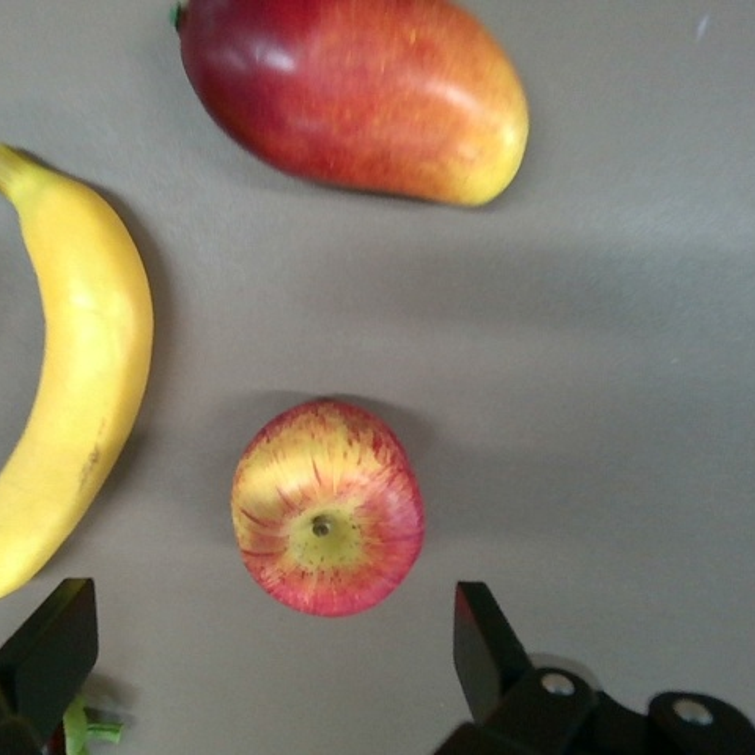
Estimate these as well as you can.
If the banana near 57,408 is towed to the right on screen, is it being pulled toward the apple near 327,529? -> yes
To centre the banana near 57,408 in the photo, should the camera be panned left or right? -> left
